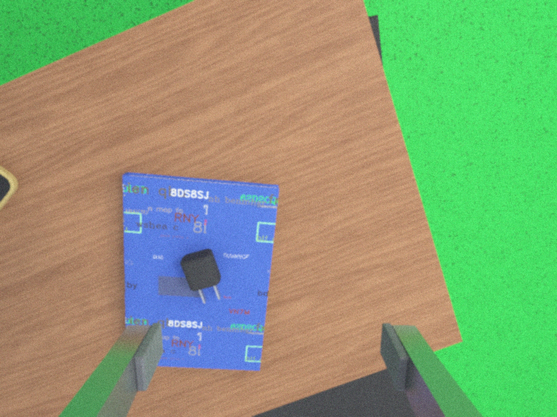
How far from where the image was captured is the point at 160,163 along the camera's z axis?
1.049 feet

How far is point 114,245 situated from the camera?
0.34 meters

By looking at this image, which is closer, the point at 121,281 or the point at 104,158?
the point at 104,158

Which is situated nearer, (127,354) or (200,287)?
(127,354)

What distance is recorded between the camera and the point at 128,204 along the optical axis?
0.32 meters

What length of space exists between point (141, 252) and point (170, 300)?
0.05 m

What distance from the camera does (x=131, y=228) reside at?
324 millimetres

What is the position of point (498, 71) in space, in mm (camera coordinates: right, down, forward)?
(521, -325, 961)

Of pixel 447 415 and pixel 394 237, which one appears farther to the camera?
pixel 394 237

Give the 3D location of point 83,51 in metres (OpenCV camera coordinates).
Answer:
(-0.139, -0.113, 0.291)

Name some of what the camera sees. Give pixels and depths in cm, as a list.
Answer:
- book [182, 229]: 32.7 cm
- charger [201, 271]: 32.0 cm

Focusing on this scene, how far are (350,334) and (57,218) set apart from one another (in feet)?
0.91

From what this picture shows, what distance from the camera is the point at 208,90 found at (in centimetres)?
30.4

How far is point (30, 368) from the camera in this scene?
0.37 m

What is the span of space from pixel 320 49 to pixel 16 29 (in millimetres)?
875

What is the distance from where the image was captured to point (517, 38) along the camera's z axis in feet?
3.08

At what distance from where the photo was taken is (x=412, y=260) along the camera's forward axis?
1.180 feet

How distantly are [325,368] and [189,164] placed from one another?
234 mm
